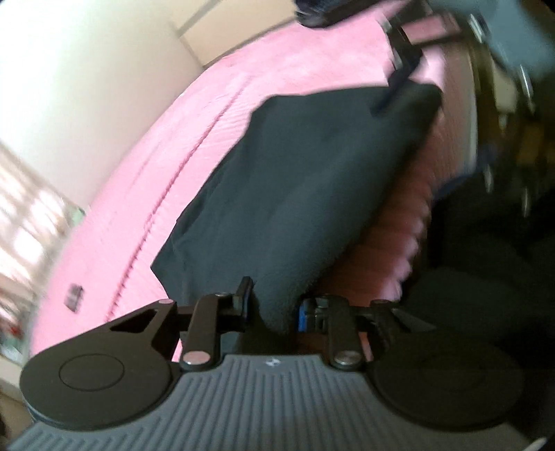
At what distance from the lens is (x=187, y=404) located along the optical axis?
0.156 feet

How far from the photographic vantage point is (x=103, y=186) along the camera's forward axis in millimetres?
1238

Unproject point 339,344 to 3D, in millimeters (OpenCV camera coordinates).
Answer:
(18, 34, 72)

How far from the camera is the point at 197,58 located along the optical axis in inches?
57.25

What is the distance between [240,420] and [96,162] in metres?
1.576

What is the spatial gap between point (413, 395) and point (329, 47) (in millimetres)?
725

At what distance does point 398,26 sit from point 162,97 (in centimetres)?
159.0

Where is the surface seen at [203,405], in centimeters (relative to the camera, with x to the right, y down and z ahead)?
(-1.7, 4.0, 4.8)

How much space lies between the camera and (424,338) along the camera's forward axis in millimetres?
67

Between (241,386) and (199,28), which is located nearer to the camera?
(241,386)

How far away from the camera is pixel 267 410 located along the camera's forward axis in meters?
0.048

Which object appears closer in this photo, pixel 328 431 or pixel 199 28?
pixel 328 431

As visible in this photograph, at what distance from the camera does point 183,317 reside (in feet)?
0.310

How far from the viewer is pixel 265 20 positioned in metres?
1.059

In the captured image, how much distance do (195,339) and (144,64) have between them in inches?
68.39

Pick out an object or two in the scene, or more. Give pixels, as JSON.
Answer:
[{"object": "pink bed", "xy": [194, 138]}, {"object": "dark folded garment", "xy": [312, 194]}]

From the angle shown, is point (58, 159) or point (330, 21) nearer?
point (330, 21)

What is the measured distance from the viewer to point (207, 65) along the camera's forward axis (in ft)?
5.001
